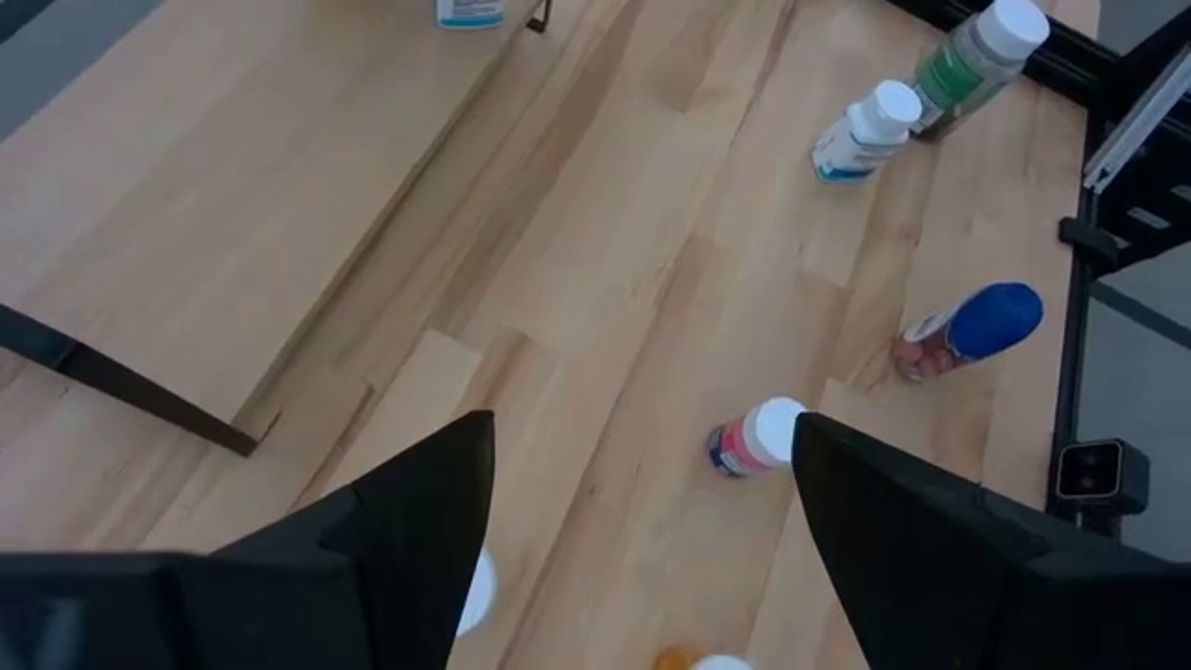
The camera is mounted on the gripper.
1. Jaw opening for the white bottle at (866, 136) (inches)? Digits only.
1.9
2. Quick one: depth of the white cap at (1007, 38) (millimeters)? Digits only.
480
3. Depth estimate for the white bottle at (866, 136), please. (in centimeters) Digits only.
46.9
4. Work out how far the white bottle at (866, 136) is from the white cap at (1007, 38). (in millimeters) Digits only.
147
